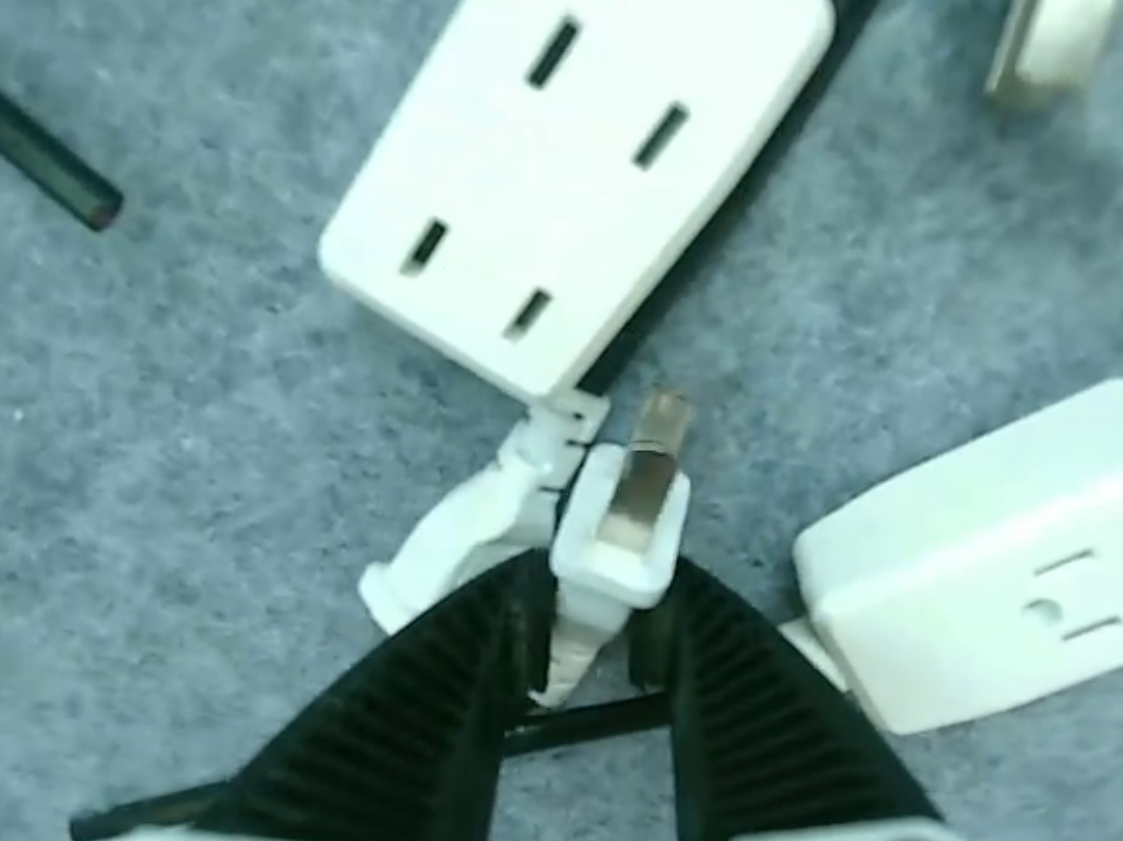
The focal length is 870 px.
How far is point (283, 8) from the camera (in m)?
0.09
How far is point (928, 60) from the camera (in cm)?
9.3
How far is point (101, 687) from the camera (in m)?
0.14
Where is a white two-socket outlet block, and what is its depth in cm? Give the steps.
Location: (578, 145)
Opposite edges: (439, 38), (709, 219)
Span in pixels = √((709 - 439)² + (219 - 38)²) = 325 px
Actual span ≈ 2.9 cm
Depth = focal length · actual span / span in pixels = 870 · 2.9 / 325 = 7.8 cm
